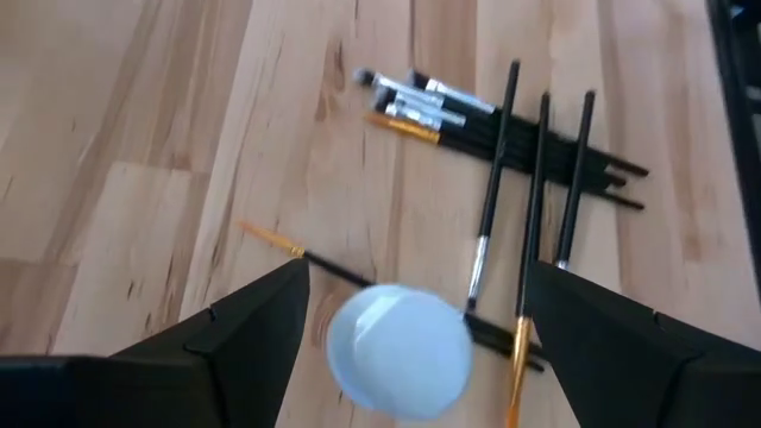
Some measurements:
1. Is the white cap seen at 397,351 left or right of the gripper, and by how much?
0.7 cm to the left.
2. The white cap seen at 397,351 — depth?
8.2 cm.
